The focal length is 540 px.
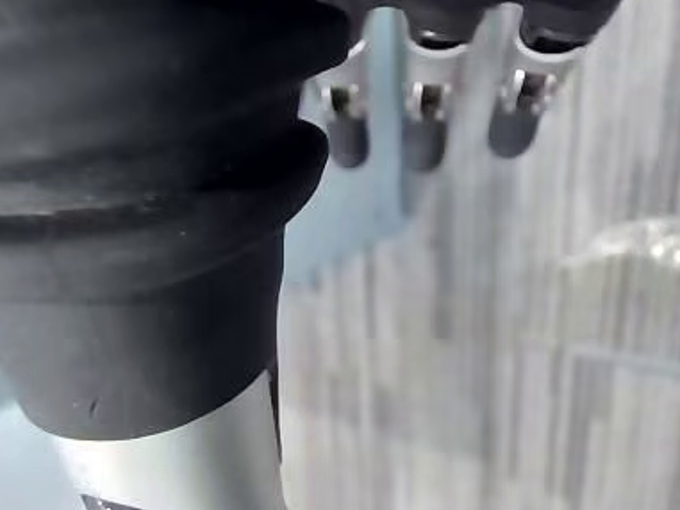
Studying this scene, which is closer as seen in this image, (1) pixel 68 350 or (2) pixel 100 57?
(2) pixel 100 57

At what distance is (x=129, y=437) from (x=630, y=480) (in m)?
0.75

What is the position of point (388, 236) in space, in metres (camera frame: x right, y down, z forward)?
(0.068, -0.027, 0.759)

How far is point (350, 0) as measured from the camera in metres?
0.09

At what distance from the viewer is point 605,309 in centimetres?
59.7

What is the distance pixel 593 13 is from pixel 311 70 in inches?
2.87

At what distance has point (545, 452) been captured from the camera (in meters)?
0.72

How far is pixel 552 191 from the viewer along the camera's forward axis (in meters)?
0.59

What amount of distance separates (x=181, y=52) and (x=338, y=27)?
2.4 cm

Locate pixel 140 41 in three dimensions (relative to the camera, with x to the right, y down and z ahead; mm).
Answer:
(-17, -18, 48)

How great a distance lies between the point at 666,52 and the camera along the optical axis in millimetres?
473

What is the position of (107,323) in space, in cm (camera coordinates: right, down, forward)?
(-2.6, 0.8, 6.7)

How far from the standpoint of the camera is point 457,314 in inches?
28.77

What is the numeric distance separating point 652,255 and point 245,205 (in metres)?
0.59

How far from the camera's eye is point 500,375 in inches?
28.39

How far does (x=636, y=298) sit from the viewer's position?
572mm

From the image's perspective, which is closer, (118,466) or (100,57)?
(100,57)

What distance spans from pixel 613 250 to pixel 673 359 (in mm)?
141

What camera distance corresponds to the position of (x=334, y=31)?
0.217 feet

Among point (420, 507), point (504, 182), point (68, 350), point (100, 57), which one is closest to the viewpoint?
point (100, 57)

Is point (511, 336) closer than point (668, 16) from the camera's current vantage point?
No

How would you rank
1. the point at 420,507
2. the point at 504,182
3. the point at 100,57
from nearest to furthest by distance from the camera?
the point at 100,57 < the point at 504,182 < the point at 420,507

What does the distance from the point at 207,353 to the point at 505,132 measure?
0.473ft
